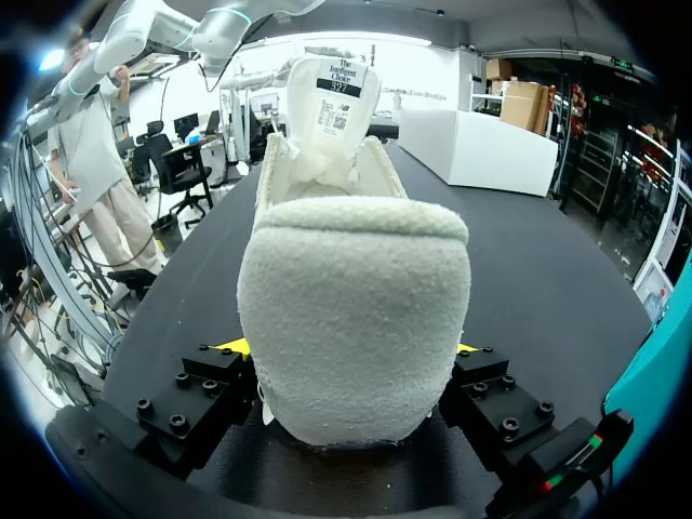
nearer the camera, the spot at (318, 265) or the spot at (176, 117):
the spot at (318, 265)
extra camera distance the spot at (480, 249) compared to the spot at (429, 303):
0.18 metres
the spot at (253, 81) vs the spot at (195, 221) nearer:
the spot at (253, 81)
